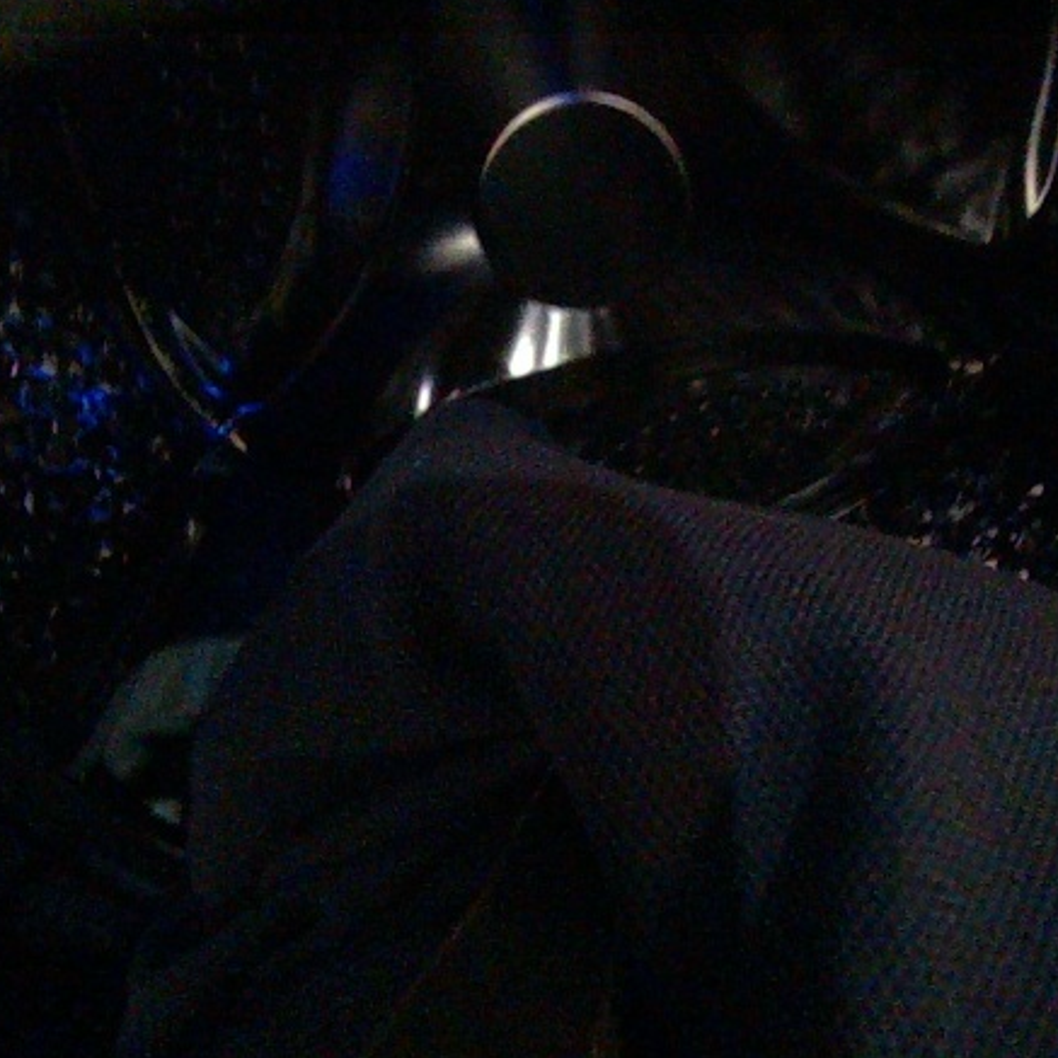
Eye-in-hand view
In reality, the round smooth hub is 10.9 cm wide.
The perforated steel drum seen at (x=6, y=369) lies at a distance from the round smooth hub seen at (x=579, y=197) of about 27.1 cm.
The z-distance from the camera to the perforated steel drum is 36.9 cm.
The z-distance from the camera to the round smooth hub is 48.8 cm.
